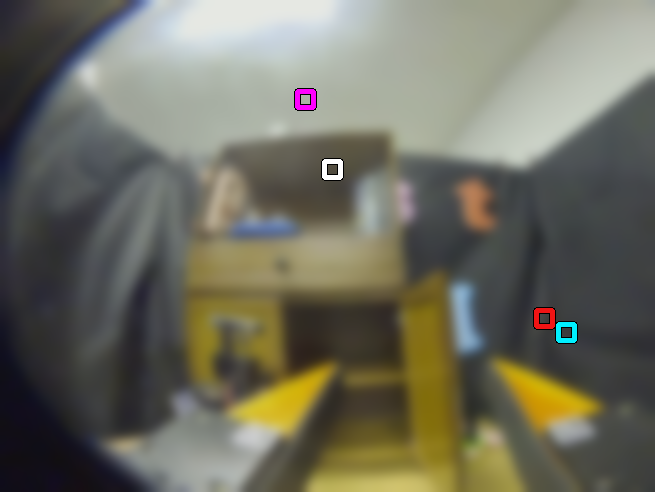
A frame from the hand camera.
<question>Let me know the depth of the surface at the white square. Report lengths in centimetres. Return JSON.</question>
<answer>{"value_cm": 100.2}</answer>
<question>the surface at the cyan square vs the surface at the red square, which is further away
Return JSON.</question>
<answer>{"value": "surface at the red square"}</answer>
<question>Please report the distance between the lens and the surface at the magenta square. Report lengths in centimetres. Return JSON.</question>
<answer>{"value_cm": 217.6}</answer>
